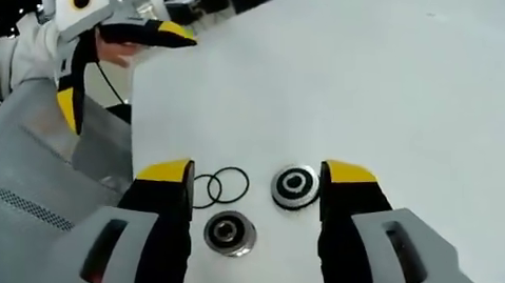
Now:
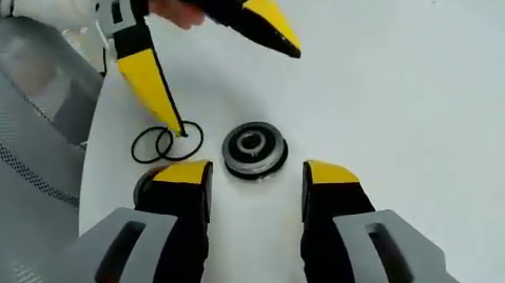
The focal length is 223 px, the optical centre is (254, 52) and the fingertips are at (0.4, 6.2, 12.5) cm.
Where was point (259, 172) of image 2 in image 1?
[302, 204]
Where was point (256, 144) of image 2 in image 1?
[298, 184]
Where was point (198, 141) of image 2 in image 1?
[245, 184]
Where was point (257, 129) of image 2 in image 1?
[298, 171]
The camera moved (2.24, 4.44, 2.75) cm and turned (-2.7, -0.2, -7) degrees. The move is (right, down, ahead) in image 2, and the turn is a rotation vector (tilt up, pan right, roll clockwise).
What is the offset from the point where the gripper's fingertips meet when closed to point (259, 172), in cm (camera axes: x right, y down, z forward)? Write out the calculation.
In image 1: (302, 204)
Lens distortion: too large to triangulate
Depth ~ 12.2 cm
Right of the camera ~ 0.3 cm
Down from the camera ~ 7.3 cm
Offset = (right, down, depth) - fingertips = (0.3, 7.3, 12.2) - (0.4, 6.2, 12.5) = (-0.1, 1.1, -0.3) cm
Between the fingers? maybe
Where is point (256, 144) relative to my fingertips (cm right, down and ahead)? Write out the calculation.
In image 1: (298, 184)
Lens distortion: too large to triangulate
Depth ~ 13.5 cm
Right of the camera ~ 0.1 cm
Down from the camera ~ 5.9 cm
Offset = (right, down, depth) - fingertips = (0.1, 5.9, 13.5) - (0.4, 6.2, 12.5) = (-0.3, -0.3, 1.0) cm
Between the fingers? maybe
